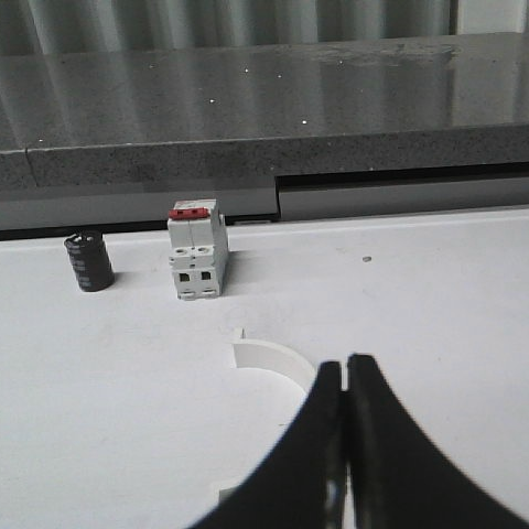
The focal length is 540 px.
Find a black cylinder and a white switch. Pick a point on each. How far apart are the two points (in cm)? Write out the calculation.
Black cylinder: pixel (90, 261), depth ≈ 46.7 cm
White switch: pixel (196, 250), depth ≈ 44.7 cm
Offset in the image plane ≈ 9.6 cm
Depth offset = 46.7 - 44.7 = 2.0 cm
Straight-line distance = sqrt(offset in the image plane^2 + depth offset^2) = sqrt(9.6^2 + 2.0^2) = 9.8 cm
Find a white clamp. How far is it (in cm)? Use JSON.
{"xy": [267, 359], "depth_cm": 37.7}
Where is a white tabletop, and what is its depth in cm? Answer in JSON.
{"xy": [521, 331], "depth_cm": 40.9}
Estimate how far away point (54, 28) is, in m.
1.002
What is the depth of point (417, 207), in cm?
58.9
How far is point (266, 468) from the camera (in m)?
0.074
